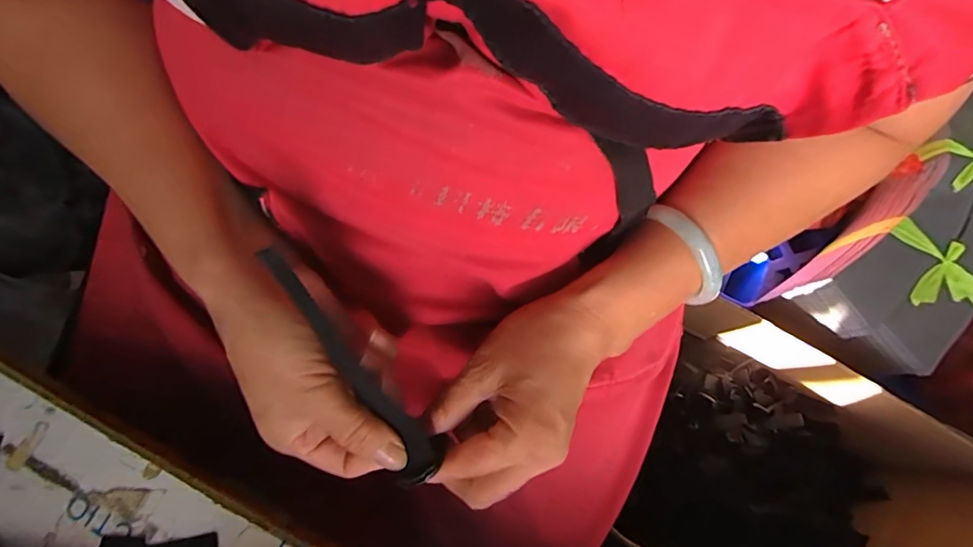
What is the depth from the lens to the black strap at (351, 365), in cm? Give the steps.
Edges: (272, 247), (422, 483)
Actual size parallel to the image plane ≈ 14.7 cm
Size in the image = √((422 − 272)² + (483 − 247)²) = 280 px
Focal length ≈ 480 px
Distance from the camera = focal length × actual size / size in the image = 480 × 14.7 / 280 = 25.2 cm
